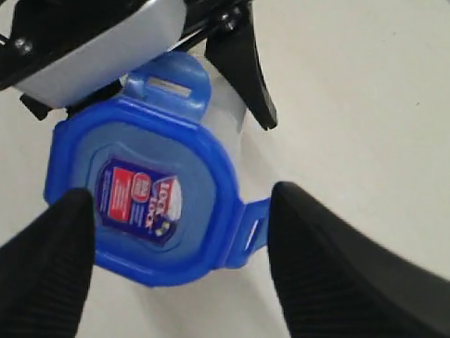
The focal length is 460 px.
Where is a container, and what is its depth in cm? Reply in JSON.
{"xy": [152, 150], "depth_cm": 18.1}
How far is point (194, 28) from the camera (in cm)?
23.2
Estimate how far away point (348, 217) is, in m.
0.360
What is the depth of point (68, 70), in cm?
17.6
